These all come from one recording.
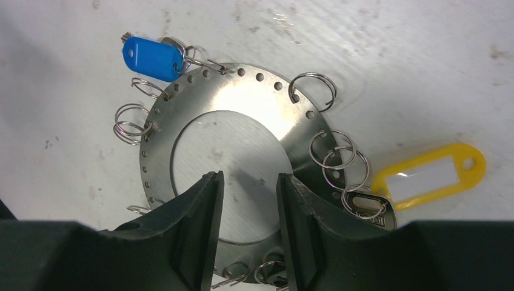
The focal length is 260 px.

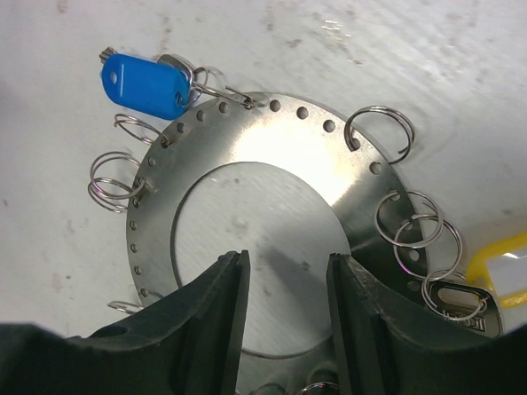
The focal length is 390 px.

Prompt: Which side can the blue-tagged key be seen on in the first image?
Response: Left.

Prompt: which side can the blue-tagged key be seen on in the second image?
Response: Left.

